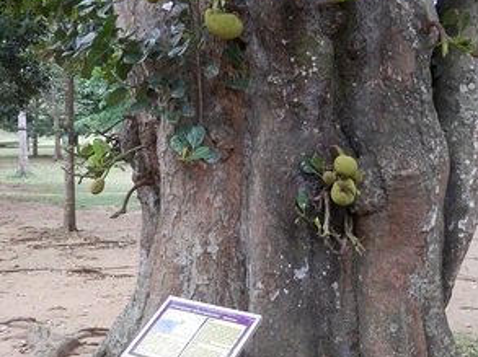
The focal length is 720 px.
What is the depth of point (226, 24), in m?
1.987
